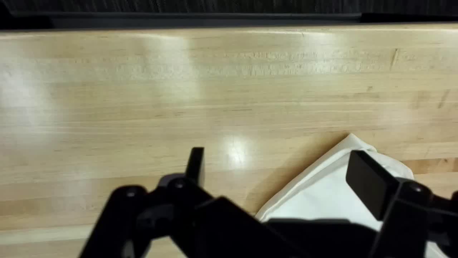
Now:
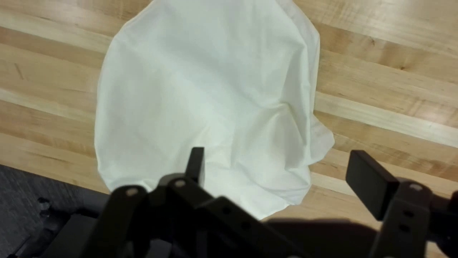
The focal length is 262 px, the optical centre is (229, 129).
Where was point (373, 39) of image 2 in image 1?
[445, 159]
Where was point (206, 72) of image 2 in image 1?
hidden
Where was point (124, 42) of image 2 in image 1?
hidden
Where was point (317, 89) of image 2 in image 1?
hidden
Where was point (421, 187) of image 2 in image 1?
on the gripper
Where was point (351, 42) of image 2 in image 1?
[430, 165]
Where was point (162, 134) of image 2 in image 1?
out of view
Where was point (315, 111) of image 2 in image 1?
hidden
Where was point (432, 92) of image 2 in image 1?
out of view
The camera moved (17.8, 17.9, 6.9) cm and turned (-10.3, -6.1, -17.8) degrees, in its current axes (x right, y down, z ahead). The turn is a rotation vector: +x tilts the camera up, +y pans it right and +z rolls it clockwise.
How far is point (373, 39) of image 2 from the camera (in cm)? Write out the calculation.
Same point in image 1: (445, 159)
Lens distortion: small
Corrected for the turn = (445, 159) rotated by (10.3, 6.1, 17.8) degrees = (475, 187)
Shift in y = 187 - 39 = 148 px
Pixels from centre = 187 - 129 = 58 px
Depth = (focal length * move down - pixels from centre * move ahead) / shift = (262 * 17.9 - 58 * 6.9) / 148 = (4689.8 - 400.2) / 148 = 4289.6 / 148 = 29.0 cm
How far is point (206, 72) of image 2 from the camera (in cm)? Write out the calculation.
Same point in image 1: hidden, so can't triangulate
Depth ≈ 30.5 cm
